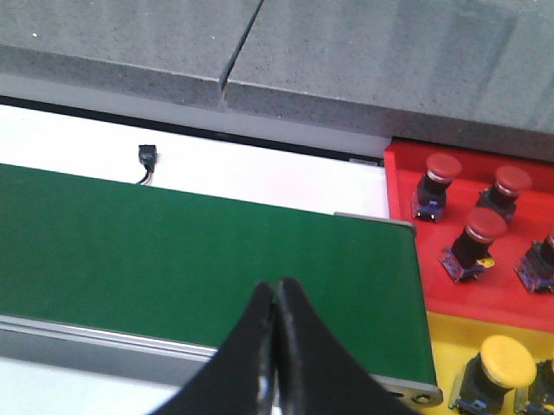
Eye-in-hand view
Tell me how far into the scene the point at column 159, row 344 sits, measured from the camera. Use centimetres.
30.2 centimetres
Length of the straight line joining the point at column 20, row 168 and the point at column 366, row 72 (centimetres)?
41.9 centimetres
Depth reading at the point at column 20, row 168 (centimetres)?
40.8 centimetres
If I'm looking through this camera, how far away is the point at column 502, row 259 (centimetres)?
47.1 centimetres
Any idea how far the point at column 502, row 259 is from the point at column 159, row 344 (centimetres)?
37.3 centimetres
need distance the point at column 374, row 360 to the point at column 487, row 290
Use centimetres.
19.9 centimetres
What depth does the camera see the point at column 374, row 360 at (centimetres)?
30.6 centimetres
